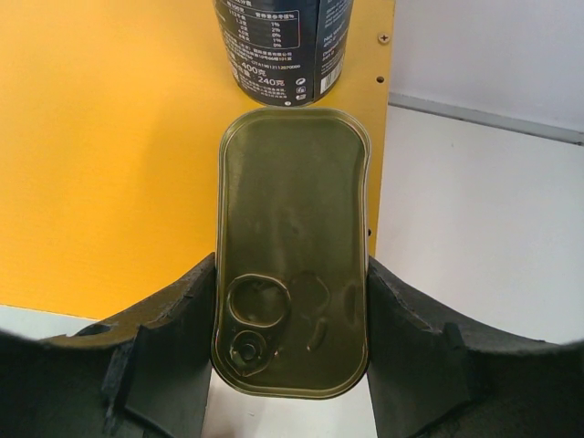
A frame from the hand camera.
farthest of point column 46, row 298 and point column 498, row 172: point column 498, row 172
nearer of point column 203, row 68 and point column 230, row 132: point column 230, row 132
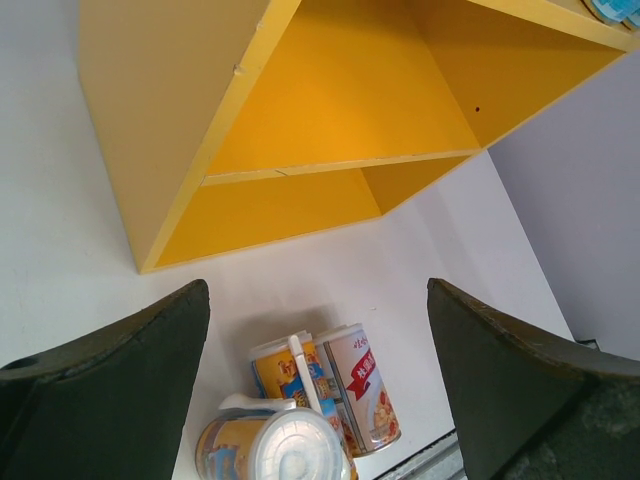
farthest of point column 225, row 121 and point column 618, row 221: point column 618, row 221
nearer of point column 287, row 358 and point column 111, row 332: point column 111, row 332
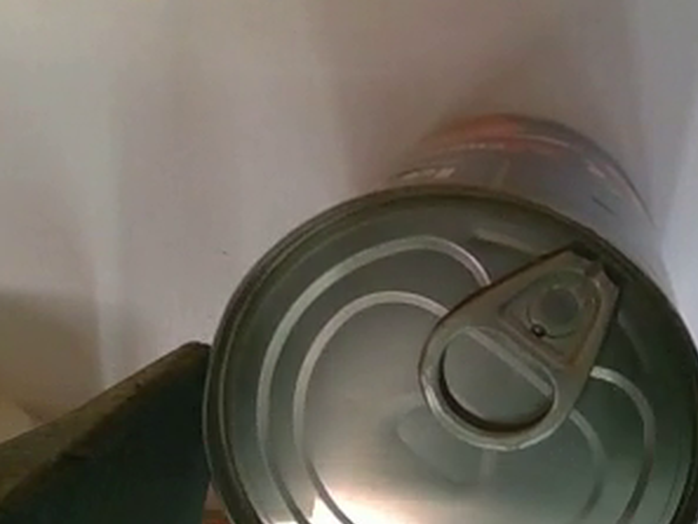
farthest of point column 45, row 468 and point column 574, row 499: point column 574, row 499
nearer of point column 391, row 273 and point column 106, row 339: point column 391, row 273
